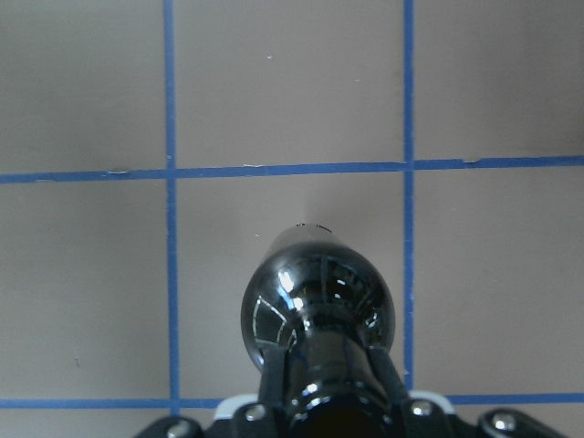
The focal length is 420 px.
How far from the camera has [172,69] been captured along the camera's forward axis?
43.2 centimetres

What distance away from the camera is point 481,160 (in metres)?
0.423

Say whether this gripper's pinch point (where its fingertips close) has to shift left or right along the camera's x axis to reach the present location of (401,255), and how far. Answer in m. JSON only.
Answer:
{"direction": "right", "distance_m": 0.095}

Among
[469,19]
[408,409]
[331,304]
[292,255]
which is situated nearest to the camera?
[408,409]

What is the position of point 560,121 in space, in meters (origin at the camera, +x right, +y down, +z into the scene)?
(0.263, -0.094, 0.419)

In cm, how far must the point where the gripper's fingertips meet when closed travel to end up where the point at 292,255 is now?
5.5

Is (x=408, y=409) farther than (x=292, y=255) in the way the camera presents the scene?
No

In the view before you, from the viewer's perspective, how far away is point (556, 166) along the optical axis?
0.420 metres

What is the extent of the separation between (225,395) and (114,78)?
0.348m

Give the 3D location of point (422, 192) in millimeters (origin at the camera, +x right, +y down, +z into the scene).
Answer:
(126, -24, 425)

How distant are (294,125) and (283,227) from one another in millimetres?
105

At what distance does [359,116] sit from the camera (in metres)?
0.426

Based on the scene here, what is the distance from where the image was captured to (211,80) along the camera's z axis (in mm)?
431

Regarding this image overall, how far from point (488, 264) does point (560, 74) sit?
202mm

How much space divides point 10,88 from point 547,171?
1.832 feet

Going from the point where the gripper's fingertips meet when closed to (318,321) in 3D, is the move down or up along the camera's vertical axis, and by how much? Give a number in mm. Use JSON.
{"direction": "up", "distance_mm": 20}

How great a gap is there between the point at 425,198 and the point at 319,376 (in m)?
0.335

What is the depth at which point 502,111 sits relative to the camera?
42.1 cm

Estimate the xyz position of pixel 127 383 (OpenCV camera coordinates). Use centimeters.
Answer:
(-17.8, 17.6, 44.1)

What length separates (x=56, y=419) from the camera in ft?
1.459

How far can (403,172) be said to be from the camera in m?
0.426

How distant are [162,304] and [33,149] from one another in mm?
212

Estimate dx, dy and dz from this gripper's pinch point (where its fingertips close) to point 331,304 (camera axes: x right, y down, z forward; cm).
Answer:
(0.3, -2.4, 1.1)

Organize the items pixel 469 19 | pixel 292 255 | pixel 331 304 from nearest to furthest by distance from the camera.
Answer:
pixel 331 304 < pixel 292 255 < pixel 469 19

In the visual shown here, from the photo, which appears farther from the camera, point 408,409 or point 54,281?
point 54,281

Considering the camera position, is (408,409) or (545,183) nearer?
(408,409)

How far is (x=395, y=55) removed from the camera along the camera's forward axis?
1.388 feet
